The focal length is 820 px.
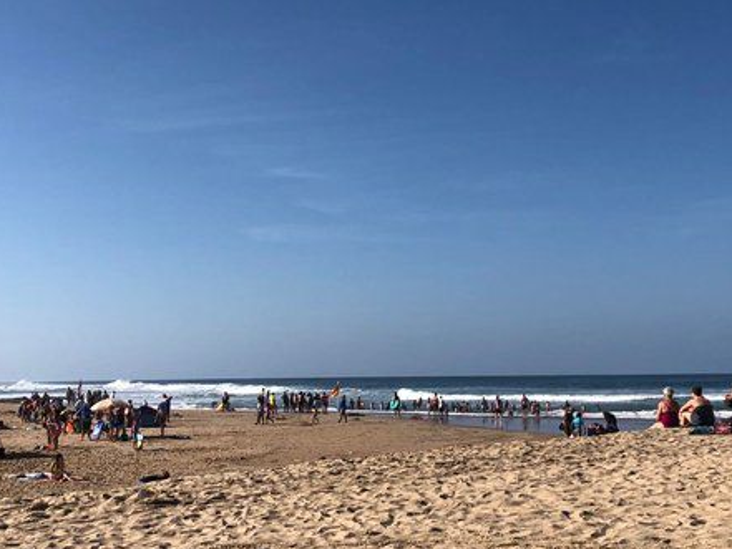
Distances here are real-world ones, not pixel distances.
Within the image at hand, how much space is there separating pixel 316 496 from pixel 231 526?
6.83 feet

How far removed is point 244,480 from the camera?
12.9m

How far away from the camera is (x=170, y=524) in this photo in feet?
30.9

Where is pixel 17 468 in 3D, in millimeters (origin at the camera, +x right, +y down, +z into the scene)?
(-8145, 4560, 18501)

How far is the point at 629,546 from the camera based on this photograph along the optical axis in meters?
7.40

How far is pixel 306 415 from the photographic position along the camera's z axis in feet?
144

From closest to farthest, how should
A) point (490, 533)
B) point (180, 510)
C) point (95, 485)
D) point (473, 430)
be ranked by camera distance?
point (490, 533)
point (180, 510)
point (95, 485)
point (473, 430)

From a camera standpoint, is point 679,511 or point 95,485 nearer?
point 679,511

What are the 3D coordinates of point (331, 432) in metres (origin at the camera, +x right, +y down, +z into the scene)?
(-1.42, 6.42, 32.48)

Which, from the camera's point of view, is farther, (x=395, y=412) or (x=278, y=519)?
(x=395, y=412)

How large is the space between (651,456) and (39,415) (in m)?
29.3

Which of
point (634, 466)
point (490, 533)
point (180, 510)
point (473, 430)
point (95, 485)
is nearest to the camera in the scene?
point (490, 533)

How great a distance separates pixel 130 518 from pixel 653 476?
709 cm

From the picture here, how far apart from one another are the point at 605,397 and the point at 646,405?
39.0 feet

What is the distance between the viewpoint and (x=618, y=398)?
223 feet

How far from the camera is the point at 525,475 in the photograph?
12.0 meters

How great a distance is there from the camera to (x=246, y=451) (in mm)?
23555

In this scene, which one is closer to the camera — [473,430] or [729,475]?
[729,475]

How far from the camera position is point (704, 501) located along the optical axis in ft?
30.6

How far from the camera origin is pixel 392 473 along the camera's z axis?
514 inches

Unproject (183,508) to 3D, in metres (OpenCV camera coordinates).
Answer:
(-2.41, 3.10, 10.49)

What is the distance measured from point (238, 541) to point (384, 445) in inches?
725

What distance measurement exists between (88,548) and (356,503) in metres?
3.50
